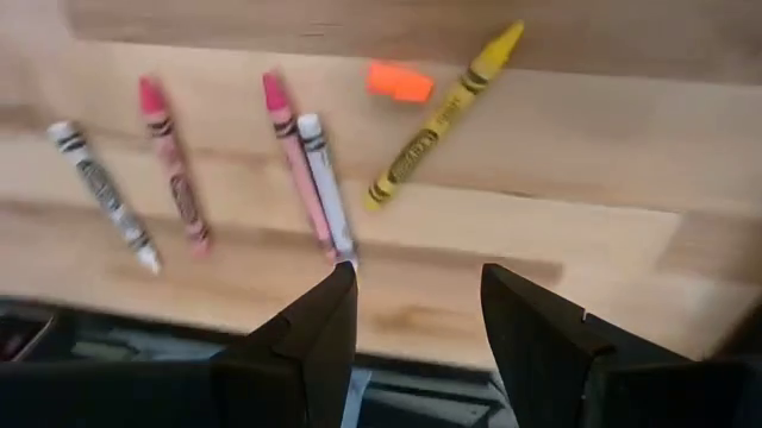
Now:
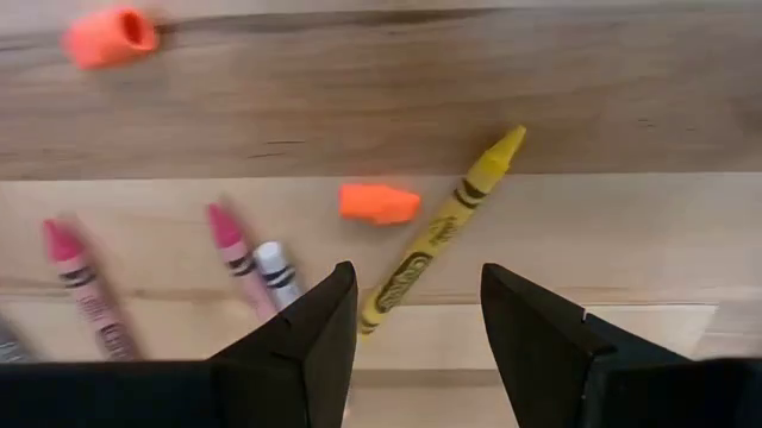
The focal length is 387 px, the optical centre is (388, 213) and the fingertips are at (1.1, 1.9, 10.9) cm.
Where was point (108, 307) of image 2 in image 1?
[180, 159]
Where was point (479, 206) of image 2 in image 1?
[481, 92]
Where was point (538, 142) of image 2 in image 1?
[535, 38]
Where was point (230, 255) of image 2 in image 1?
[276, 118]
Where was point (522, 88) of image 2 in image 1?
out of view
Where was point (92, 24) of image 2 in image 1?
out of view
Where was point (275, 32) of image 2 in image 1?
out of view
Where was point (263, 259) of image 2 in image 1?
[303, 127]
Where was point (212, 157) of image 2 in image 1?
[271, 32]
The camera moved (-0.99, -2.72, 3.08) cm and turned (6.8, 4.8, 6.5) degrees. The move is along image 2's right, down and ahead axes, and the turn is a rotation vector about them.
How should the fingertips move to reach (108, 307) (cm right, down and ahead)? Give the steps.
In image 1: (180, 159)
Lens distortion: small
With the camera's turn undone = (180, 159) rotated by (-6.8, -4.8, -6.5) degrees = (135, 230)
Shift in y = 230 - 307 = -77 px
Pixels from centre = 230 - 213 = 17 px
Depth = (focal length * move down - pixels from centre * move ahead) / shift = (387 * (-2.72) - 17 * 3.08) / (-77) = (-1052.64 - 52.36) / (-77) = -1105 / (-77) = 14.4 cm
Right of the camera: about -10.6 cm
Down from the camera: about 3.5 cm
Offset = (right, down, depth) - fingertips = (-10.6, 3.5, 14.4) - (1.1, 1.9, 10.9) = (-11.7, 1.6, 3.5) cm
Between the fingers? no
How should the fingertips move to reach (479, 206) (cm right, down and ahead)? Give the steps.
In image 1: (481, 92)
Lens distortion: small
With the camera's turn undone = (481, 92) rotated by (-6.8, -4.8, -6.5) degrees = (434, 135)
Shift in y = 135 - 206 = -71 px
Pixels from centre = 135 - 213 = -78 px
Depth = (focal length * move down - pixels from centre * move ahead) / shift = (387 * (-2.72) - (-78) * 3.08) / (-71) = (-1052.64 - (-240.24)) / (-71) = -812.4 / (-71) = 11.4 cm
Right of the camera = (x - centre x) * depth / focal length = (479 - 388) * 11.4 / 387 = 2.7 cm
Down from the camera = (y - centre y) * depth / focal length = (206 - 213) * 11.4 / 387 = -0.2 cm
Offset = (right, down, depth) - fingertips = (2.7, -0.2, 11.4) - (1.1, 1.9, 10.9) = (1.6, -2.1, 0.5) cm
Between the fingers? maybe
